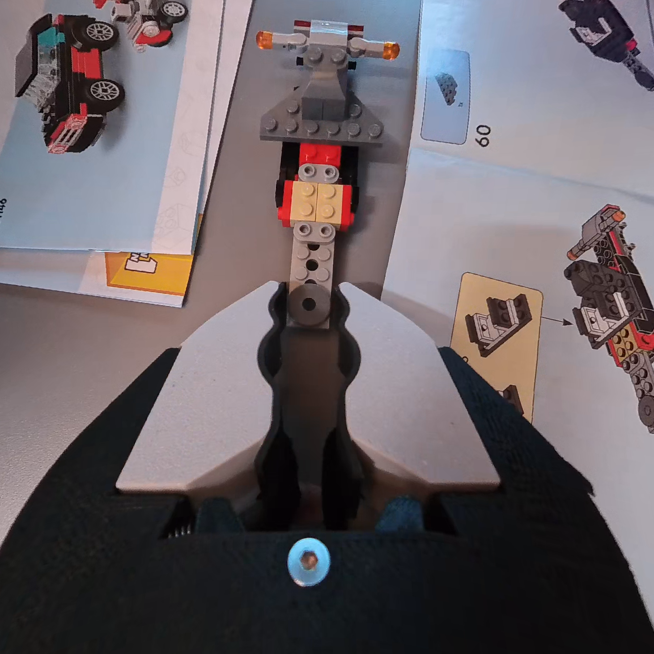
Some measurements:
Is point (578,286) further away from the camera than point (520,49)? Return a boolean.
False

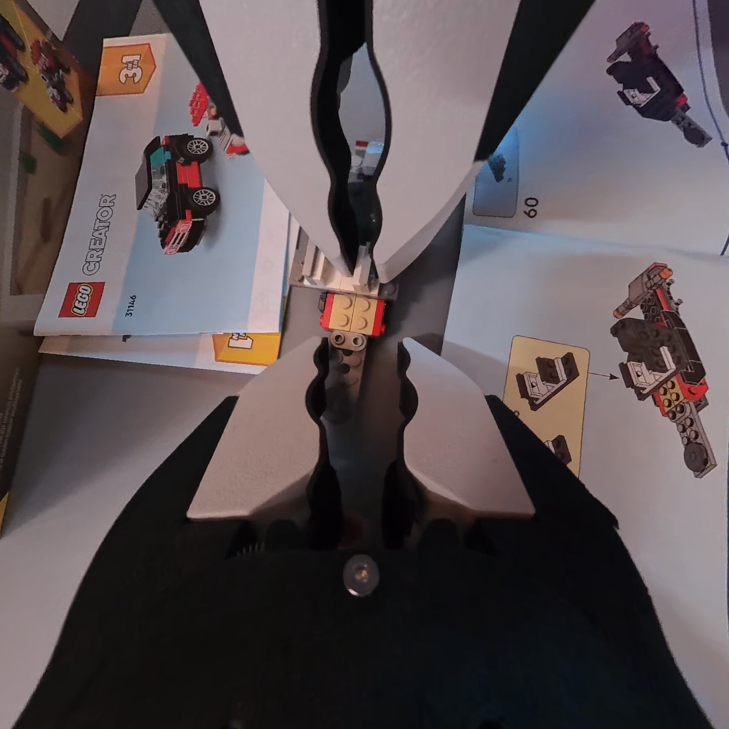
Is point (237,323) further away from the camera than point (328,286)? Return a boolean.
True

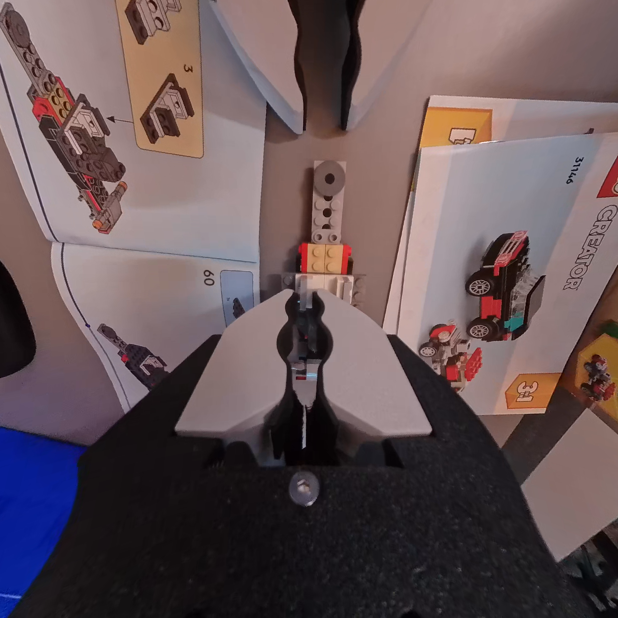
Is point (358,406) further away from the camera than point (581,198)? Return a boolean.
False

